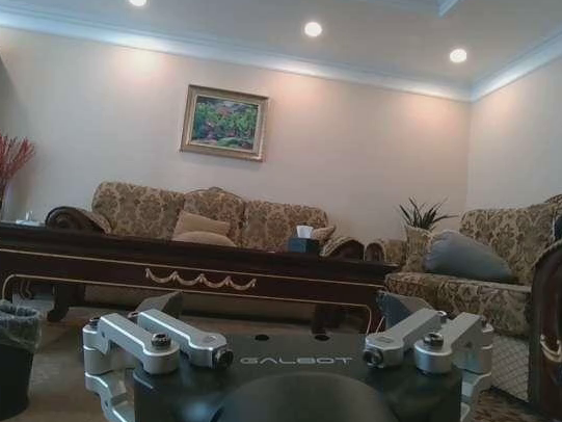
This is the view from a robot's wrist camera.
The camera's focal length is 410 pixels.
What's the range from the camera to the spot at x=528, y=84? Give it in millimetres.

3728

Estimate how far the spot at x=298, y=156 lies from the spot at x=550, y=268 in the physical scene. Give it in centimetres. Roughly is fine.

276

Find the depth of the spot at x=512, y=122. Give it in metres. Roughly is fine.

3.85

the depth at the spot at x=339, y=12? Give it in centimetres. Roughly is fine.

340

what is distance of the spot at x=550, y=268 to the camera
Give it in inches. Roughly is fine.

59

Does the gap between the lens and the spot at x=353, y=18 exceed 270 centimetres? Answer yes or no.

Yes

